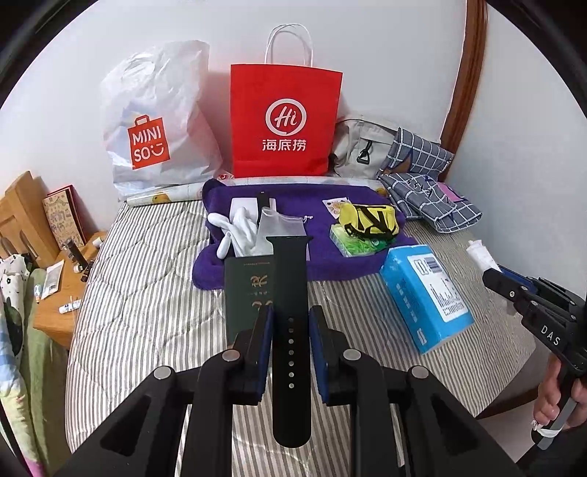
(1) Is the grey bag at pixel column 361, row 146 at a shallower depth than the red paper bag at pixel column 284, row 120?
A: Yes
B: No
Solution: B: No
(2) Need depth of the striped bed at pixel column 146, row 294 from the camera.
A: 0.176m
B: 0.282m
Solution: B: 0.282m
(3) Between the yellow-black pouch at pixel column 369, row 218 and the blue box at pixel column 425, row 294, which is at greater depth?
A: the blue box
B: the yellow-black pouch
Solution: B: the yellow-black pouch
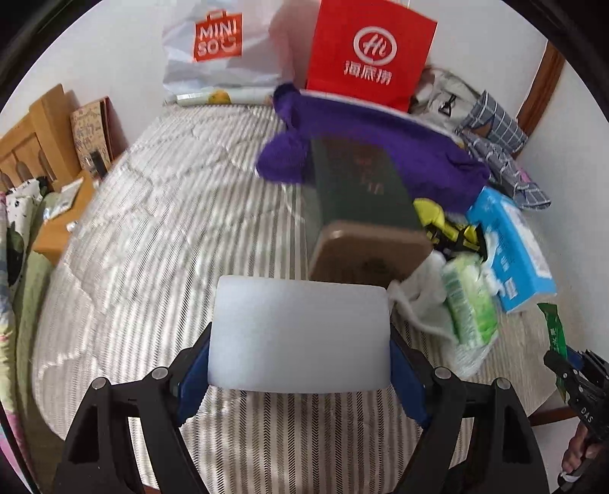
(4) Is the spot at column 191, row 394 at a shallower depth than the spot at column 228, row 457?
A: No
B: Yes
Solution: B: Yes
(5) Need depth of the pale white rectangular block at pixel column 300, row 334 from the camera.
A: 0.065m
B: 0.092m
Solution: B: 0.092m
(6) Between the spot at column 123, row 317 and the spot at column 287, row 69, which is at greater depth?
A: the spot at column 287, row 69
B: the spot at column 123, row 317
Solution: A: the spot at column 287, row 69
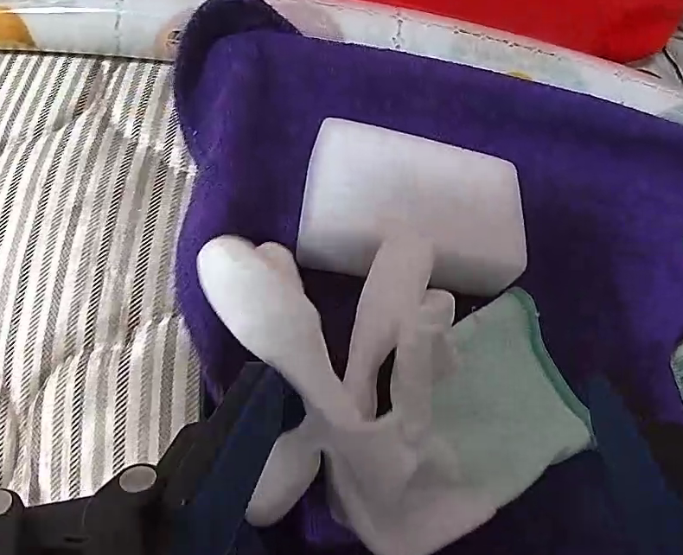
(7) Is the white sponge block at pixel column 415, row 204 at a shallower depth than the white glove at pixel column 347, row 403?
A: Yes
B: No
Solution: B: No
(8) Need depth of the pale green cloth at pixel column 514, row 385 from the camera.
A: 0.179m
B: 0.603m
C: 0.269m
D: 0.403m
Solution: A: 0.179m
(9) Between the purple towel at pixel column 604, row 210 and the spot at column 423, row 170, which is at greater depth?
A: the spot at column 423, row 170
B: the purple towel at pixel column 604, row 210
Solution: B: the purple towel at pixel column 604, row 210
